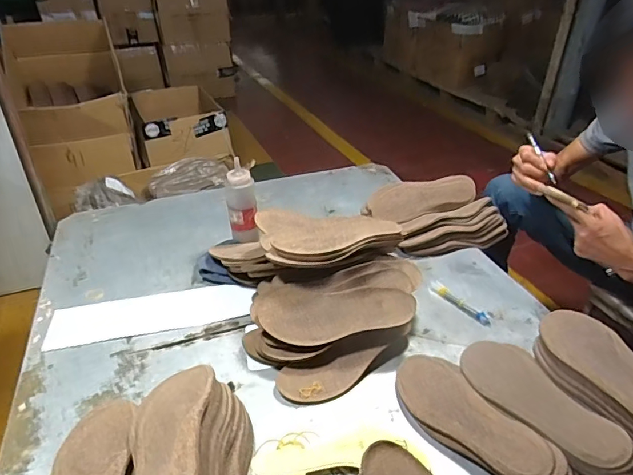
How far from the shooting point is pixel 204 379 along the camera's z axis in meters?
0.569

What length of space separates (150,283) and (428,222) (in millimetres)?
589

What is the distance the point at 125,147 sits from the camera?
1.763m

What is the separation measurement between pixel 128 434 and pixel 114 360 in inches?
9.25

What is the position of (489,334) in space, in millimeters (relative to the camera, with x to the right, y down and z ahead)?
(302, 170, 784)

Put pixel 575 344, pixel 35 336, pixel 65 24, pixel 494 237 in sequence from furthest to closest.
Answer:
1. pixel 65 24
2. pixel 494 237
3. pixel 35 336
4. pixel 575 344

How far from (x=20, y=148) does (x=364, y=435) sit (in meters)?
0.930

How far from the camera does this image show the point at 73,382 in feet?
2.309

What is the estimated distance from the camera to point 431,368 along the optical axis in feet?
2.197

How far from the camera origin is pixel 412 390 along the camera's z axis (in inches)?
25.61

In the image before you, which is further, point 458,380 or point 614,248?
point 614,248

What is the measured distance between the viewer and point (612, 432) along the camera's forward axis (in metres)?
0.510

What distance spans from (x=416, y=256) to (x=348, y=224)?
0.240 metres

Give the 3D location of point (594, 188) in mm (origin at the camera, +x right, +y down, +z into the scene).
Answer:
(1555, -270, 2515)

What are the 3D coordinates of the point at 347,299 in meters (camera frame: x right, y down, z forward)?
(0.050, 0.100, 0.728)

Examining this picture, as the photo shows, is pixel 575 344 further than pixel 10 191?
No

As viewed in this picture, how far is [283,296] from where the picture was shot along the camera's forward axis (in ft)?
2.418

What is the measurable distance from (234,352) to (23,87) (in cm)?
179.7

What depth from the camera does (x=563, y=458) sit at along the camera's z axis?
0.519 metres

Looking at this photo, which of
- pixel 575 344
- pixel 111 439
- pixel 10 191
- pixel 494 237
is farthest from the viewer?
pixel 10 191

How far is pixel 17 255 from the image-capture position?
1512 mm

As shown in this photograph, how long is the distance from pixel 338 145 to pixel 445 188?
5.594 feet
